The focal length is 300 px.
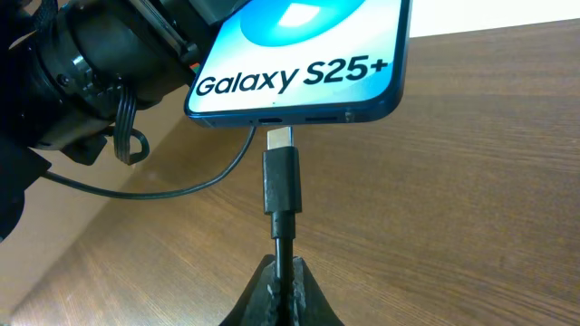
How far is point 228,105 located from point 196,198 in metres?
0.480

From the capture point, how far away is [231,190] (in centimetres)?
50.9

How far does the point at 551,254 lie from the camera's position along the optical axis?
251mm

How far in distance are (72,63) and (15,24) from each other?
3.6 cm

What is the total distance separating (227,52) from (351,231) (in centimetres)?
29.3

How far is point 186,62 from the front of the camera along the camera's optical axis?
131mm

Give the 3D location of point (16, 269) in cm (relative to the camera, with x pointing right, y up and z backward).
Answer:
(-55.6, -22.0, -59.9)

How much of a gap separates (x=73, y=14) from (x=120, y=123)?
5.3 cm

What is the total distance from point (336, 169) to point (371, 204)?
0.081 m

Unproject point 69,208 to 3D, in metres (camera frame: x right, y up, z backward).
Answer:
(-0.478, -0.102, -0.639)

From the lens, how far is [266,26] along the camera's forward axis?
107mm

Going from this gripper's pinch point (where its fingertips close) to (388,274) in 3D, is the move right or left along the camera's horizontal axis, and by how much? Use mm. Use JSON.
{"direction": "right", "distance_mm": 105}

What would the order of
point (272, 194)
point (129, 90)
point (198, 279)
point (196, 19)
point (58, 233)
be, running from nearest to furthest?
point (272, 194) → point (196, 19) → point (129, 90) → point (198, 279) → point (58, 233)

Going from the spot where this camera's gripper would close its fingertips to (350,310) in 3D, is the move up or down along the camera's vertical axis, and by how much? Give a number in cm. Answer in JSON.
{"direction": "down", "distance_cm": 11.7}

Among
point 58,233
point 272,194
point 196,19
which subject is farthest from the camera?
point 58,233

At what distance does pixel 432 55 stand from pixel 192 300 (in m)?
0.525

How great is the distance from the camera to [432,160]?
36.3cm

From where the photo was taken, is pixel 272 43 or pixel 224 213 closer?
pixel 272 43

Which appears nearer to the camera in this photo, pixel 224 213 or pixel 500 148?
pixel 500 148

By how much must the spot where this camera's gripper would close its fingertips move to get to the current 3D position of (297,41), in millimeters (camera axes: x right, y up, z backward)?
(4, 75, -2)

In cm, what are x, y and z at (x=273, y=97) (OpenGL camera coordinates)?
(-0.4, 2.0, -9.0)

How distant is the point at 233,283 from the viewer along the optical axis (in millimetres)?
387

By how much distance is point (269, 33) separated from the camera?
0.343 feet

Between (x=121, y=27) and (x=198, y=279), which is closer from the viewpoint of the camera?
(x=121, y=27)

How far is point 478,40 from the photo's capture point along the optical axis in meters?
0.456

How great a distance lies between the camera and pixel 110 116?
15.5cm

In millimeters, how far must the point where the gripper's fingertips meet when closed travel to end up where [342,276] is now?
255
